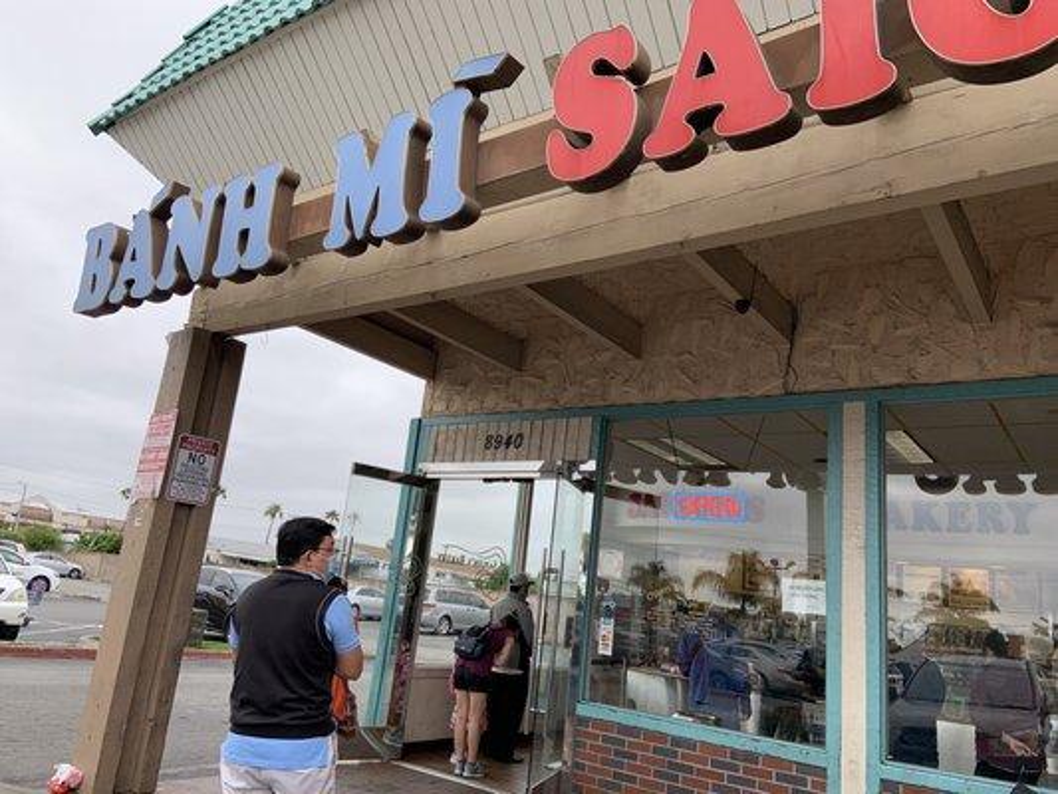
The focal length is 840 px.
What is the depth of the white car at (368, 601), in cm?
743.2
